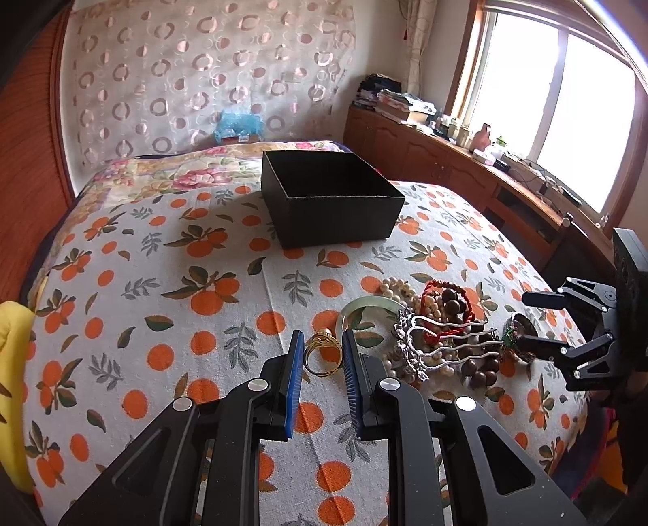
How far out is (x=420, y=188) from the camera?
1.370 feet

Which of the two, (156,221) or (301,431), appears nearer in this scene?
(301,431)

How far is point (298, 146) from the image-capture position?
1282mm

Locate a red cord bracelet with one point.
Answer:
(446, 297)

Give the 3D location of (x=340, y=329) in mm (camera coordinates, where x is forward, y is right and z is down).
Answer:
(181, 12, 40)

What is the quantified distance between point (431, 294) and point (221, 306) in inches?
6.83

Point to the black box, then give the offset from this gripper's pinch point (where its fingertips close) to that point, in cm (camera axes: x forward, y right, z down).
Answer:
(332, 202), offset (8.3, 0.8, -9.8)

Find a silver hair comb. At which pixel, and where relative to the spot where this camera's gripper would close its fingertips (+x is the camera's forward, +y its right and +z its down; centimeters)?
(410,344), offset (3.3, 6.1, 1.3)

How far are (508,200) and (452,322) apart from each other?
129.6 centimetres

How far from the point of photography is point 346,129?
2006 mm

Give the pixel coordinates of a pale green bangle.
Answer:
(367,310)

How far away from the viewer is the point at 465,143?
1.324 m

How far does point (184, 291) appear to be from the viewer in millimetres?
182

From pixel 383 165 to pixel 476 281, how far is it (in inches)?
68.56

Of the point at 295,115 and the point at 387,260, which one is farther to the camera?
the point at 295,115

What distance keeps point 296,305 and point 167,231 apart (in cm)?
16.6

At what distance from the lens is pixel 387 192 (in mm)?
263

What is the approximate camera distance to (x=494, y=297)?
247 millimetres

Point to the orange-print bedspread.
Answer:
(170,283)

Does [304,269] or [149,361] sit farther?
[304,269]

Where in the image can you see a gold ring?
(321, 351)

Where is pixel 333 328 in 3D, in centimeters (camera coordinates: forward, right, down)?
(18.5, 0.8, 4.0)

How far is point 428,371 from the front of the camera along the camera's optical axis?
156mm
